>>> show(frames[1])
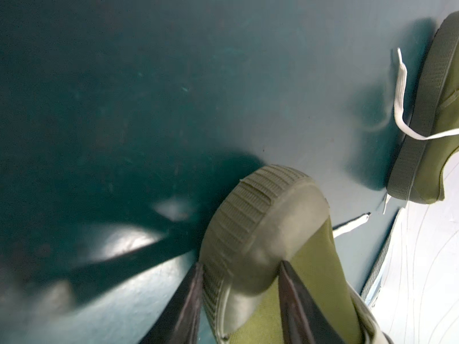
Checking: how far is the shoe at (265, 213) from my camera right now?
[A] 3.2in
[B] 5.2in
[A]

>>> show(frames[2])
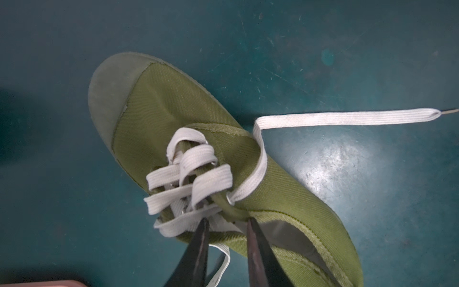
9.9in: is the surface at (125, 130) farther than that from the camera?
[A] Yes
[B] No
[B]

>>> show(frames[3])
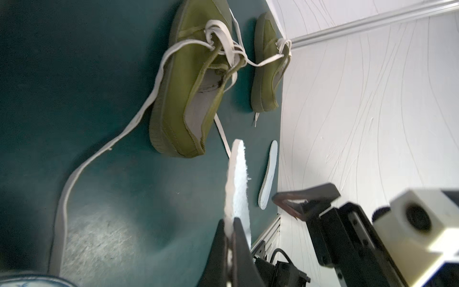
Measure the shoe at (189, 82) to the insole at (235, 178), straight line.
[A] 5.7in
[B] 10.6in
[A]

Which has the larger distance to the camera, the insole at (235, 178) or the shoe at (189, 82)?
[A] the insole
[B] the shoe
[B]

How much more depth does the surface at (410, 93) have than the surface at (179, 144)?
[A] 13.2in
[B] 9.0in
[A]

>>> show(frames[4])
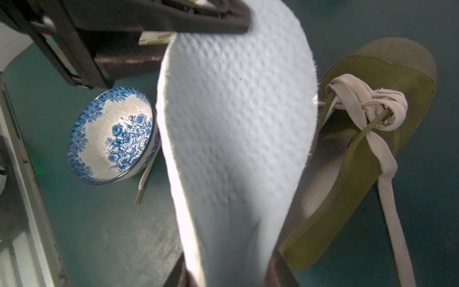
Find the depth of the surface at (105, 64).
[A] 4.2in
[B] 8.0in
[A]

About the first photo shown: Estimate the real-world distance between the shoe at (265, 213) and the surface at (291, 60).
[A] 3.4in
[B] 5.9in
[A]

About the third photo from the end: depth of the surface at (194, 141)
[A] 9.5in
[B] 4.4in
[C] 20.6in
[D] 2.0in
[B]

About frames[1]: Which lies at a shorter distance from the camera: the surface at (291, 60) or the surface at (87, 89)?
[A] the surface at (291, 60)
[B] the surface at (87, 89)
[B]

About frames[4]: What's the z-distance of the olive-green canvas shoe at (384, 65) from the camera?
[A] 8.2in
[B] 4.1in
[A]

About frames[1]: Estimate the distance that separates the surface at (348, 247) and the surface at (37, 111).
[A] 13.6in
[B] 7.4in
[A]

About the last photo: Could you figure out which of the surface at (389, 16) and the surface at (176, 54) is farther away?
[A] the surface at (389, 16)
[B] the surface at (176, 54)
[A]

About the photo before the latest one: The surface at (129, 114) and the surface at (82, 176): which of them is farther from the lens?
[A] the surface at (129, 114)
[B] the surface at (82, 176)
[A]

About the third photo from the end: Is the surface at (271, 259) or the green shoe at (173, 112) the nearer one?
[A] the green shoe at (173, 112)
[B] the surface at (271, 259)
[B]

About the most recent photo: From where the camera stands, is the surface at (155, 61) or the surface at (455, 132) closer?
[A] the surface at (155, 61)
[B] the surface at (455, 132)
[A]

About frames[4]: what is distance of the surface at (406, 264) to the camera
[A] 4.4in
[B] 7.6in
[B]

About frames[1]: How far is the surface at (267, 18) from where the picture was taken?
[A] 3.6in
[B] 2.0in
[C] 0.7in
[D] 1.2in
[A]

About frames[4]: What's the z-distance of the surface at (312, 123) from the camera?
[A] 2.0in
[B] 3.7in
[B]

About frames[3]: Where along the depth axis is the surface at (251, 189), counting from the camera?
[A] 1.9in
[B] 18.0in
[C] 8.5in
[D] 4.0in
[B]

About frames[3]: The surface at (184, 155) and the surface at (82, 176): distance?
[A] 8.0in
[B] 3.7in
[B]

